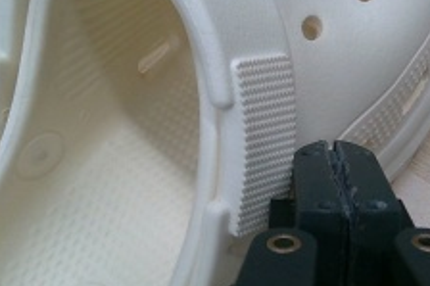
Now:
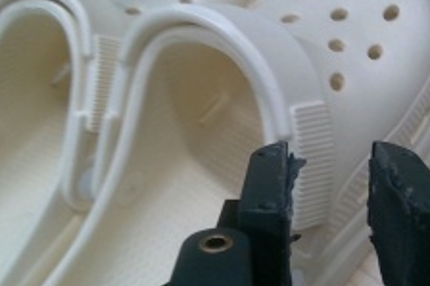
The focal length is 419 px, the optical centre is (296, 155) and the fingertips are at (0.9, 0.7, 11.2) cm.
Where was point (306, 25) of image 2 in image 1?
out of view
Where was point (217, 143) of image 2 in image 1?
[163, 100]
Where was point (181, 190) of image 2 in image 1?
[112, 159]
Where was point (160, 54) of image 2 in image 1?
out of view
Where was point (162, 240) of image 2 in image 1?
[85, 221]
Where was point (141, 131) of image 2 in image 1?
[45, 78]
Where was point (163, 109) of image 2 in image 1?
[80, 51]
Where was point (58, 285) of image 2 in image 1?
out of view
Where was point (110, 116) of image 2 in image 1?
out of view
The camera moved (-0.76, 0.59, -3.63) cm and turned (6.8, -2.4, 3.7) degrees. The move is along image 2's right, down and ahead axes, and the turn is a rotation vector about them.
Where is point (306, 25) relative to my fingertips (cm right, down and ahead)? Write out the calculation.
Match in image 1: out of view, so can't triangulate
Depth by eye ≈ 16.7 cm
Right of the camera = (x − centre x) × depth / focal length = (306 − 296) × 16.7 / 419 = 0.4 cm
Down from the camera = (y − centre y) × depth / focal length = (25 − 155) × 16.7 / 419 = -5.2 cm
From the fingertips = (right, down, depth) − fingertips = (0.4, -5.2, 16.7) − (0.9, 0.7, 11.2) = (-0.5, -5.9, 5.5) cm
Between the fingers? no
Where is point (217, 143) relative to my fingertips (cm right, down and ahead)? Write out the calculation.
Match in image 1: (163, 100)
Lens distortion: small
Corrected for the turn = (163, 100) rotated by (-6.8, 2.4, -3.7) degrees = (181, 158)
Shift in x = 181 − 217 = -36 px
Pixels from centre = 181 − 296 = -115 px
Depth = (focal length × move right − pixels from centre × move ahead) / shift = (419 × (-0.76) − (-115) × (-3.63)) / (-36) = (-318.44 − 417.45) / (-36) = -735.89 / (-36) = 20.4 cm
Right of the camera = (x − centre x) × depth / focal length = (217 − 296) × 20.4 / 419 = -3.8 cm
Down from the camera = (y − centre y) × depth / focal length = (143 − 155) × 20.4 / 419 = -0.6 cm
From the fingertips = (right, down, depth) − fingertips = (-3.8, -0.6, 20.4) − (0.9, 0.7, 11.2) = (-4.7, -1.3, 9.2) cm
Between the fingers? no
